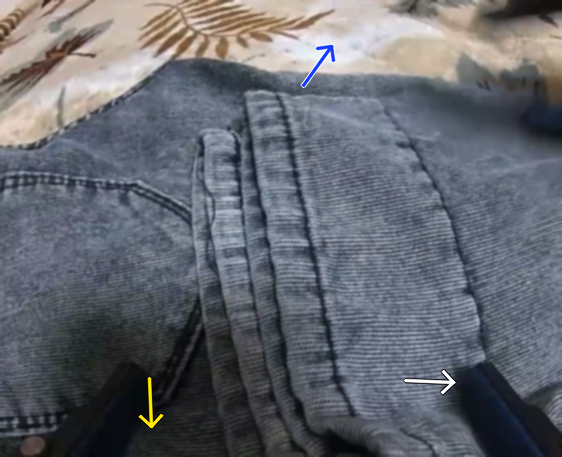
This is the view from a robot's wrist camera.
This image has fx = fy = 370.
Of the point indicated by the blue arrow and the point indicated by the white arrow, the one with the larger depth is the point indicated by the blue arrow.
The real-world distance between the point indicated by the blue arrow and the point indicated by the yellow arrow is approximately 241 mm.
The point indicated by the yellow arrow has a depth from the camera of 96 mm.
